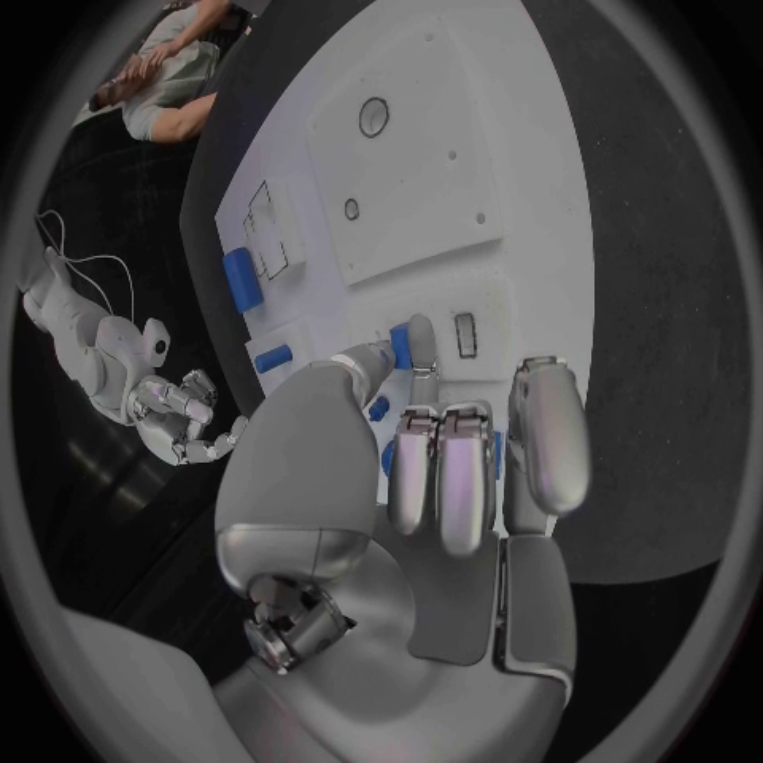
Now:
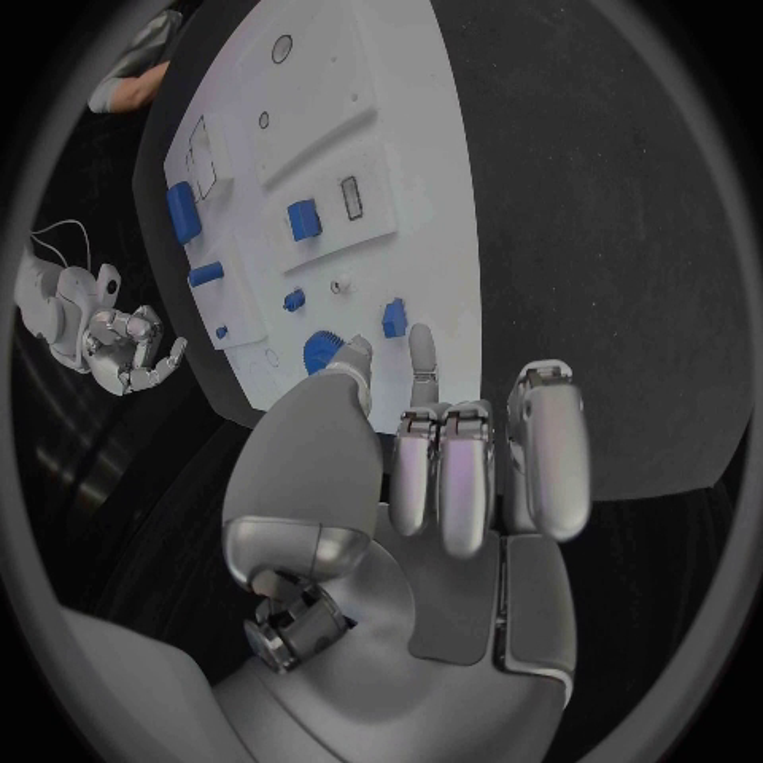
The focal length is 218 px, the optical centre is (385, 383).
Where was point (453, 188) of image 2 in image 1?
[572, 344]
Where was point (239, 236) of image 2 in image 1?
[312, 324]
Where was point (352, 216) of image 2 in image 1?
[463, 354]
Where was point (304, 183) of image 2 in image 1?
[406, 301]
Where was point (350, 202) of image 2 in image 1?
[463, 339]
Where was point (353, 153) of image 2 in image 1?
[473, 287]
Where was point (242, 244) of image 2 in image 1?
[316, 333]
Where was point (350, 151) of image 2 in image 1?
[469, 283]
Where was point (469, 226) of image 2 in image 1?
[580, 382]
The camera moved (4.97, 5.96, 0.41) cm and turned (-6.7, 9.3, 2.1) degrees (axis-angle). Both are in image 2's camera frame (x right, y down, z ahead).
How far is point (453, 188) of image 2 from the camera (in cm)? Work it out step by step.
Match in image 1: (572, 344)
Lens distortion: too large to triangulate
Depth by eye: about 10.7 cm
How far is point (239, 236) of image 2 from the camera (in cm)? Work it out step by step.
Match in image 1: (312, 324)
Lens distortion: too large to triangulate
Depth by eye: about 18.3 cm
